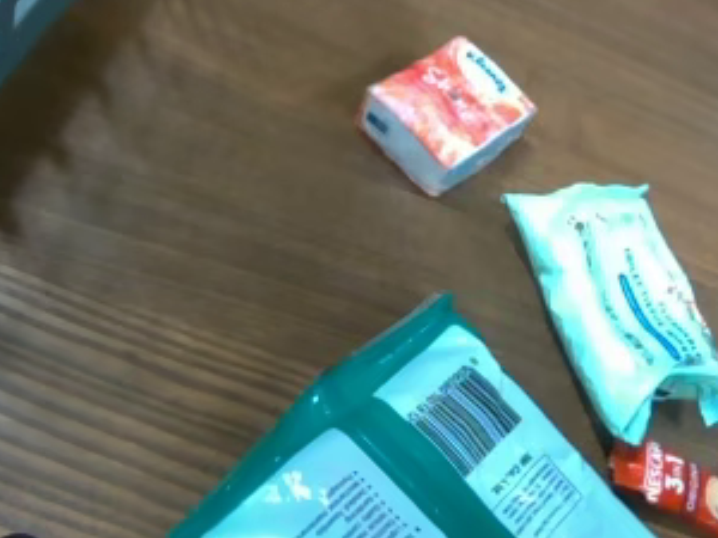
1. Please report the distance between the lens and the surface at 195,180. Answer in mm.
330 mm.
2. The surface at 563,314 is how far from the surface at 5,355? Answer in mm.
211 mm
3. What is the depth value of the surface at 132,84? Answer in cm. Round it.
Maybe 35 cm.
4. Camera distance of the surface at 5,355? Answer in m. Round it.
About 0.27 m from the camera.
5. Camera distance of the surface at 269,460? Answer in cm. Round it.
Close to 27 cm.
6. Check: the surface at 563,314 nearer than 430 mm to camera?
yes
